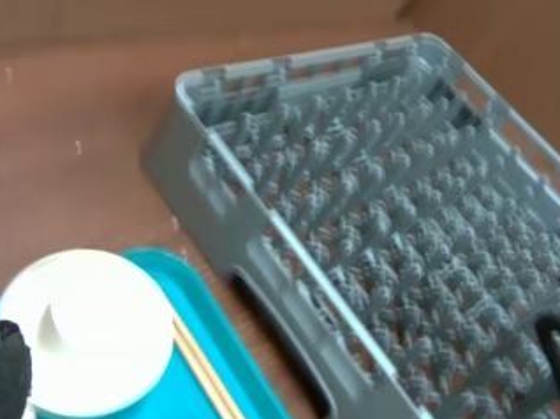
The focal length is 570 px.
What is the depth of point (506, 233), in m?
0.760
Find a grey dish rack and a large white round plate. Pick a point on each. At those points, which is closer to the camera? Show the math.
Grey dish rack: pixel (365, 185), depth: about 69.6 cm
Large white round plate: pixel (99, 344), depth: about 35.9 cm
Comparison: 35.9 < 69.6
Answer: large white round plate
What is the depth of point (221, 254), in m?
0.528
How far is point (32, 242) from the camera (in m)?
0.476
